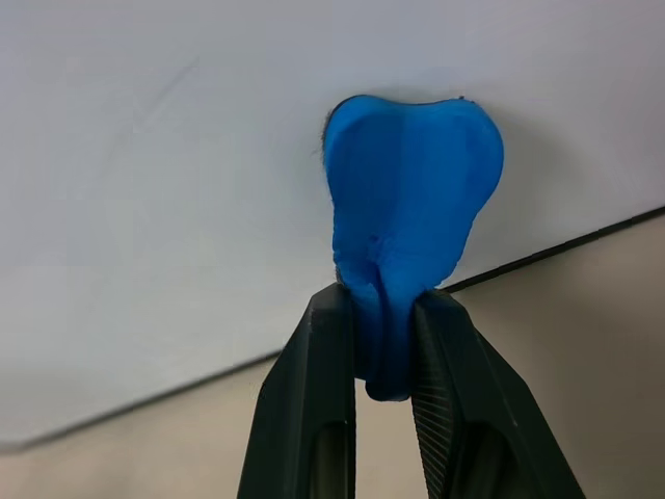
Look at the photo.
### Roughly how far is the eraser at pixel column 406, row 209 from the spot at pixel column 238, row 83 in the actual scene?
about 4.4 centimeters

### How far away from the viewer does the eraser at pixel column 406, row 209 sit?
about 8.2 centimeters

### Which one is farther, camera-wise: the spot at pixel column 238, row 83 or the spot at pixel column 219, row 232?
the spot at pixel column 219, row 232

### Let me know the depth of the spot at pixel column 377, row 376.
about 8.3 centimeters

### Would you say the spot at pixel column 461, row 25 lies more than 15 centimeters from where the camera is? (Y/N)
N

### The spot at pixel column 427, row 46 to the spot at pixel column 377, row 376, how far?
about 6.8 centimeters

